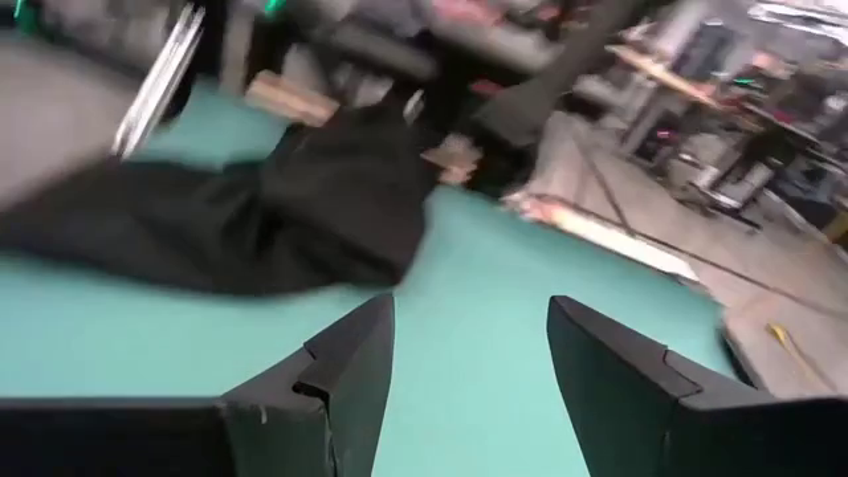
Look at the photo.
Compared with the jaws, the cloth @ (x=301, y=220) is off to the left.
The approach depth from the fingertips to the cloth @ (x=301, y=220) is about 304 mm.
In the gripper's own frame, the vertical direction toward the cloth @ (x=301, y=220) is down.
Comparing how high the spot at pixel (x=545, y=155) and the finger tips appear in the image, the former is higher.
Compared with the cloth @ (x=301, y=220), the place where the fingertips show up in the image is lower.
